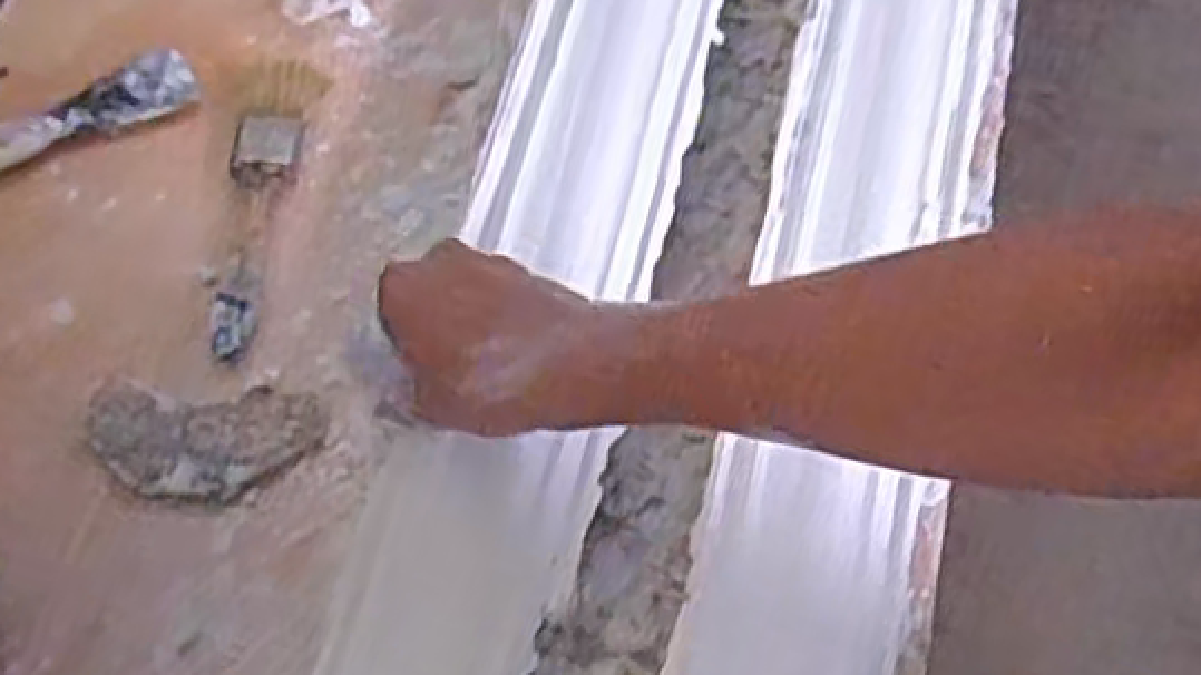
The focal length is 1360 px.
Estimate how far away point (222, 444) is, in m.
0.699
